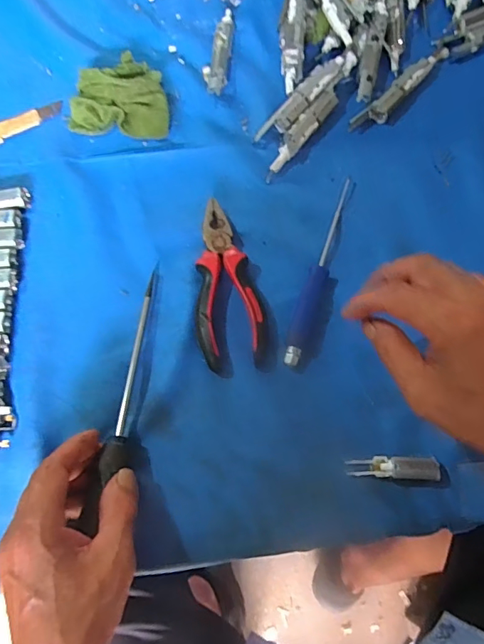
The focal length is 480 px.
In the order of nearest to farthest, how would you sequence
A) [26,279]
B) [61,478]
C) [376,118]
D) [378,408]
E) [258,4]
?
1. [61,478]
2. [378,408]
3. [26,279]
4. [376,118]
5. [258,4]

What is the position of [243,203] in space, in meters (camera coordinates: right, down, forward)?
(0.002, -0.111, 0.447)

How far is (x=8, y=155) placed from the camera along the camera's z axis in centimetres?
47.5

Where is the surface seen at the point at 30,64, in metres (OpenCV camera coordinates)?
(-0.227, -0.277, 0.513)

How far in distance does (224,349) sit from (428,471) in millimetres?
182

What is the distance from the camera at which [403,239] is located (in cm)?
43.3

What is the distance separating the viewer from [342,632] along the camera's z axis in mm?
863

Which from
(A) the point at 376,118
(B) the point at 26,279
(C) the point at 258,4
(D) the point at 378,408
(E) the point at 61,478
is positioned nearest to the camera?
(E) the point at 61,478

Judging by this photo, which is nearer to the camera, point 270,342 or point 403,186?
point 270,342

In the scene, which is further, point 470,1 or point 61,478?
point 470,1

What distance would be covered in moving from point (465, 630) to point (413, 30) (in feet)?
2.01

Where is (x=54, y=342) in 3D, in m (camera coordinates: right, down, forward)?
(-0.160, 0.017, 0.407)

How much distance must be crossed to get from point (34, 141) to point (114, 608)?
1.391 ft

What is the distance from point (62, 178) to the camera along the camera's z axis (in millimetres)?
463

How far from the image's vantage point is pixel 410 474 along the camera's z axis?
1.140 feet

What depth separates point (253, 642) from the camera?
0.46 metres

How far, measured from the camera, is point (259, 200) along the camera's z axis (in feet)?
1.47

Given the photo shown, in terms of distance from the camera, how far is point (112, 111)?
1.551ft

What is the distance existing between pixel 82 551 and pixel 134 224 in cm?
27.5

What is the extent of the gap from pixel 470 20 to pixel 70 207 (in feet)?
1.49

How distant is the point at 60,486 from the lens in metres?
0.31

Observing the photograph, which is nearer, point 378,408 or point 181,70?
point 378,408

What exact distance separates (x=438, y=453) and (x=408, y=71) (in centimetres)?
37.1
